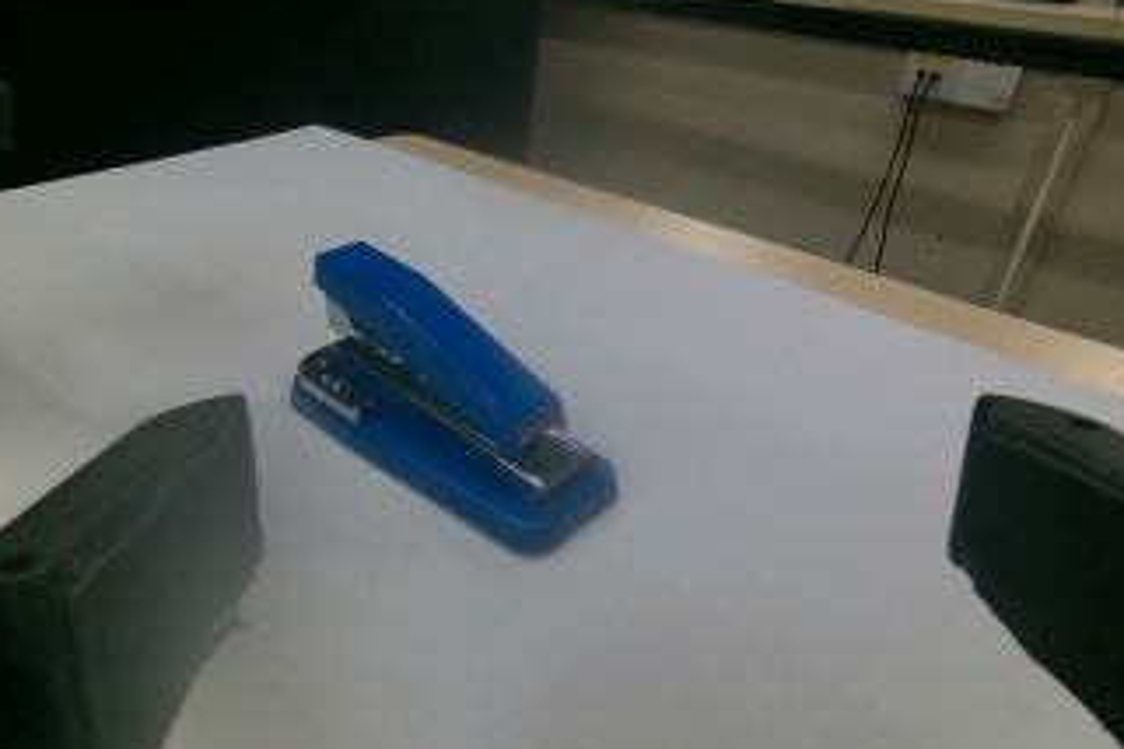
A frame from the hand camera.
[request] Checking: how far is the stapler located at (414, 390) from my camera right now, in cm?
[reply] Roughly 27.3 centimeters.
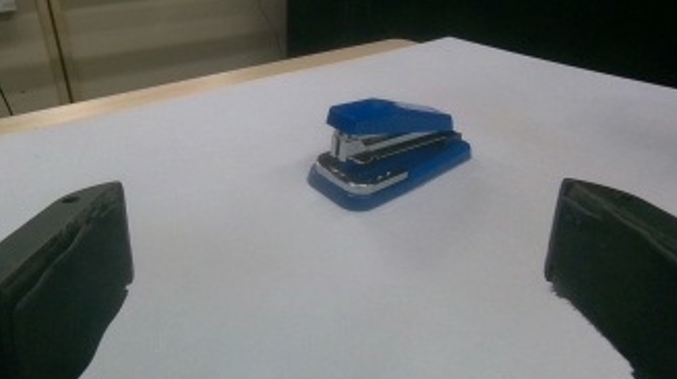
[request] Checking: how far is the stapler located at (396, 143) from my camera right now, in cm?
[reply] Roughly 32.3 centimeters.
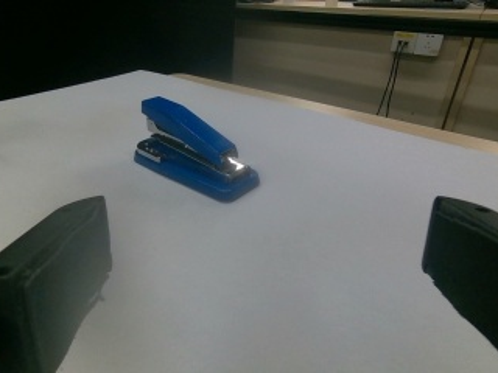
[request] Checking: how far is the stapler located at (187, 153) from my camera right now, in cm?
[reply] Roughly 31.2 centimeters.
